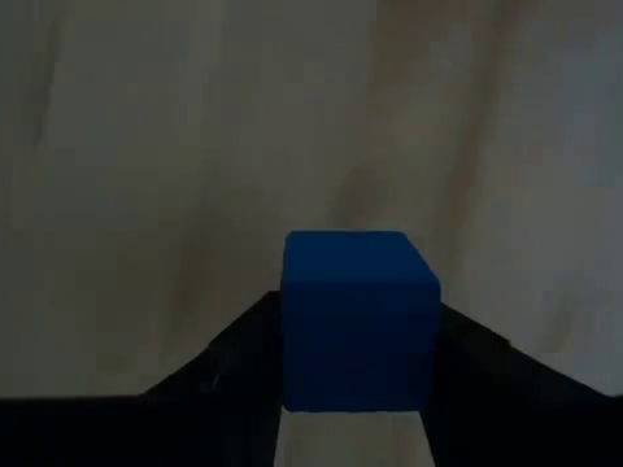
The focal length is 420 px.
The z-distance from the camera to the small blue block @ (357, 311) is 8.0 centimetres.
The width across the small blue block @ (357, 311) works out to 3.0 centimetres.
